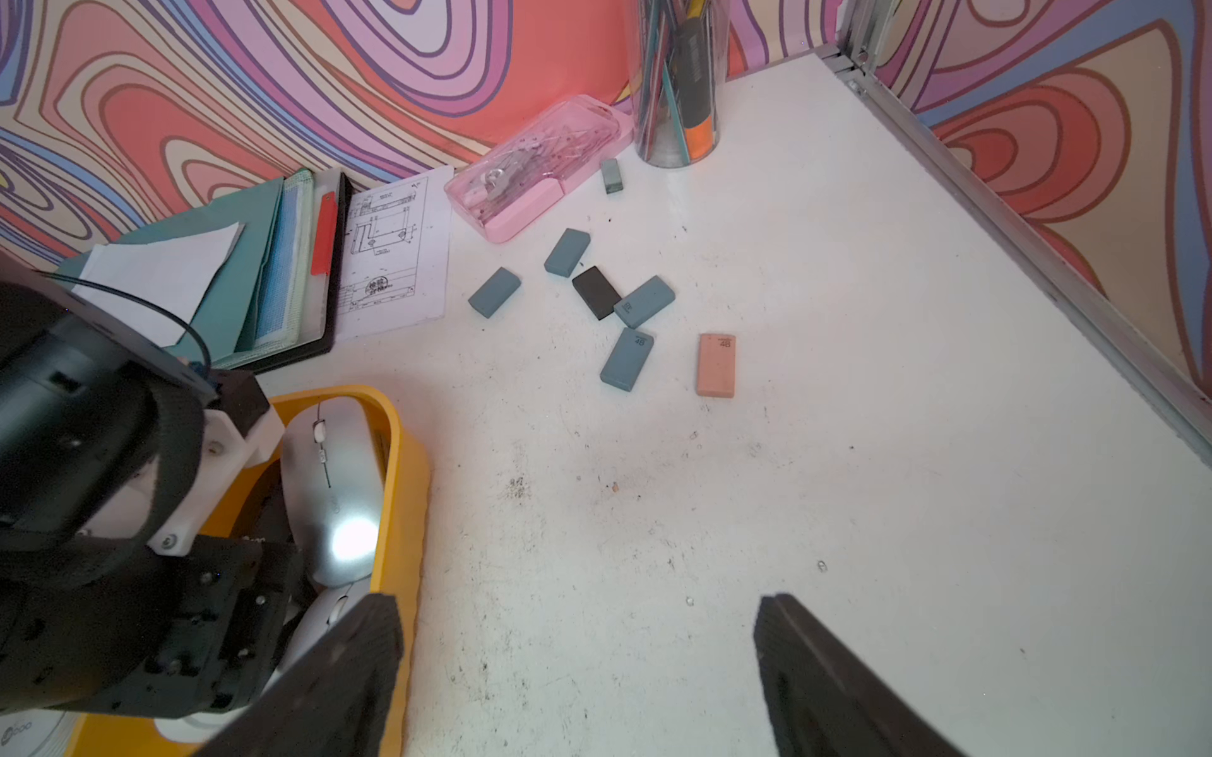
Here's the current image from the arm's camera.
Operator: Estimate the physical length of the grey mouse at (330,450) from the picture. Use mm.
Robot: About 114 mm.
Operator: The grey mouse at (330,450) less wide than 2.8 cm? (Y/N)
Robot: N.
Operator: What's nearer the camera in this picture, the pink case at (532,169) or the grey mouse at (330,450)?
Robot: The grey mouse.
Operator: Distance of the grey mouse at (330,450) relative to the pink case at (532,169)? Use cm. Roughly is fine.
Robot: About 32 cm.
